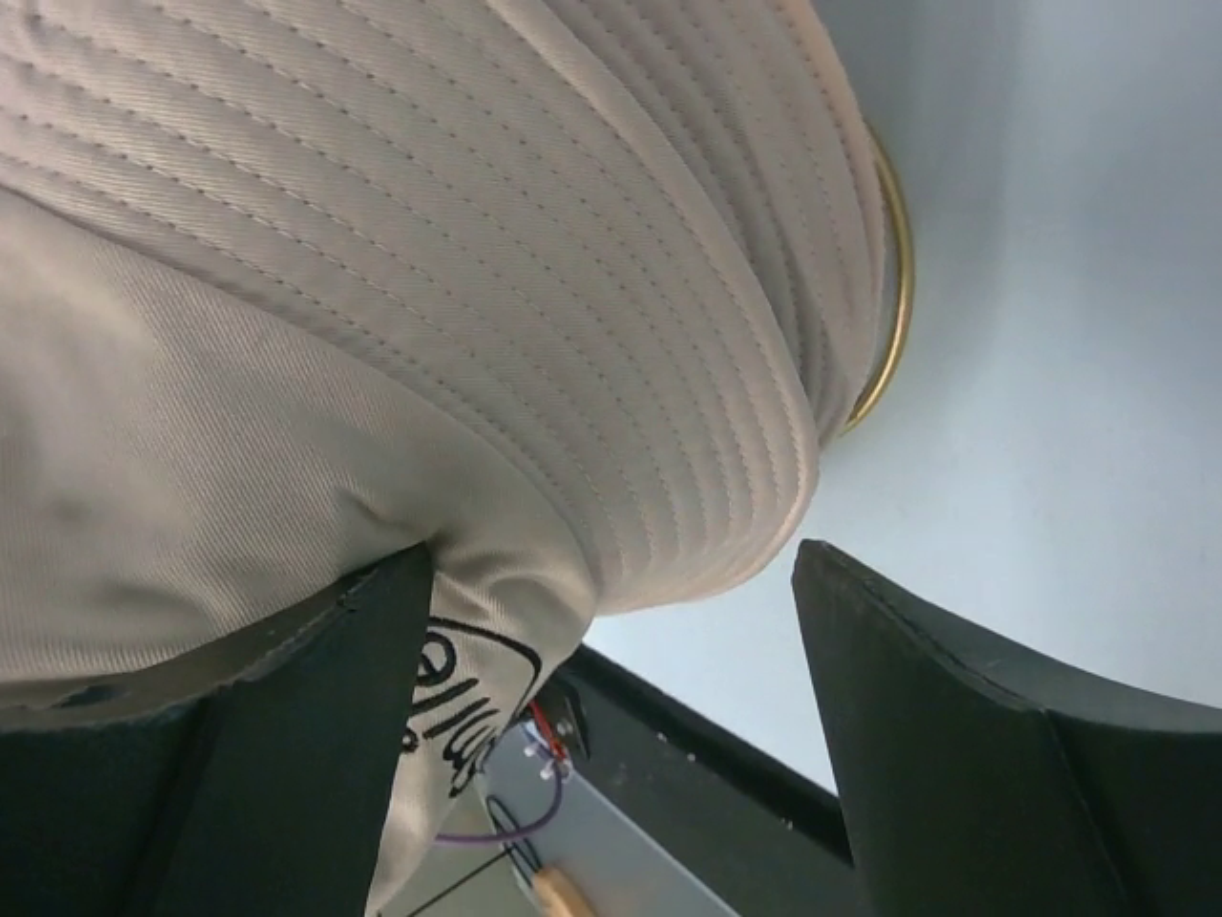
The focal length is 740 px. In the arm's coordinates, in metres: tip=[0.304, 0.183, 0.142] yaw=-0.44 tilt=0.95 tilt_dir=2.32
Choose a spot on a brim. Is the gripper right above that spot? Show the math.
Brim: at (571, 323)
Where the gripper would land: (606, 537)
Gap right in the image ≈ 0.000 m
Gap up in the image ≈ 0.047 m
Image right, in the arm's axes = (cos(yaw), sin(yaw)) = (cos(-0.44), sin(-0.44)) = (0.905, -0.426)
Image up, in the arm's axes = (-sin(yaw), cos(yaw)) = (0.426, 0.905)
Move = gap right · image right + gap up · image up = 0.000 · (0.905, -0.426) + 0.047 · (0.426, 0.905) = (0.020, 0.043) m
Target = tip + move = (0.304, 0.183) + (0.020, 0.043) = (0.324, 0.226) m
Distance to move = √(0.020² + 0.043²) = 0.047 m
Lined up (within 0.02 m)? 0.047 ≥ 0.02, so no
